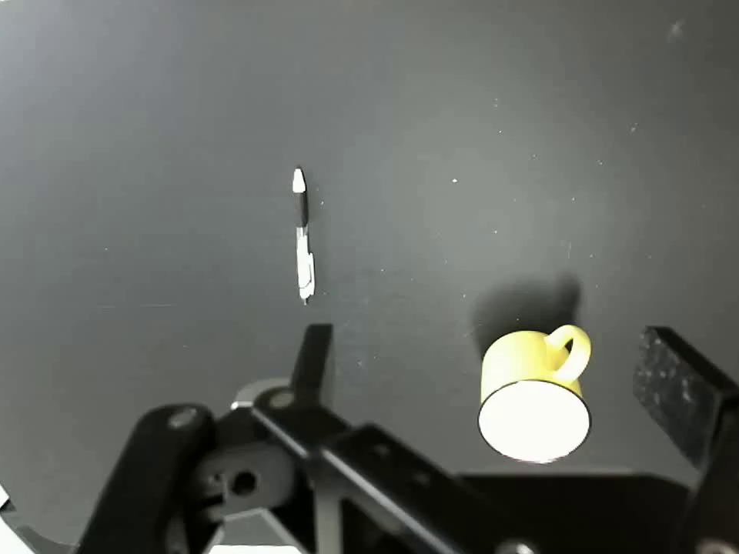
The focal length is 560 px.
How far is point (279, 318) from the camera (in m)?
0.584
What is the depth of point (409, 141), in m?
0.474
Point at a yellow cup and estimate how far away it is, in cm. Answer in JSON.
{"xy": [514, 362], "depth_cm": 50.1}
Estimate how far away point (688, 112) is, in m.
0.430
